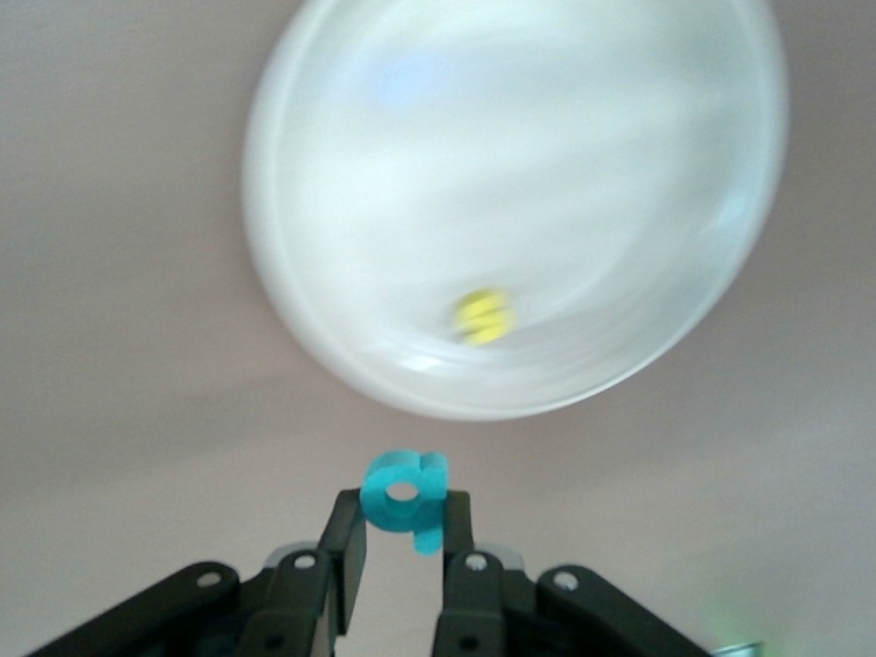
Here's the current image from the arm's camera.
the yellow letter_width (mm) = 27
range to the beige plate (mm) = 221
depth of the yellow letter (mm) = 241
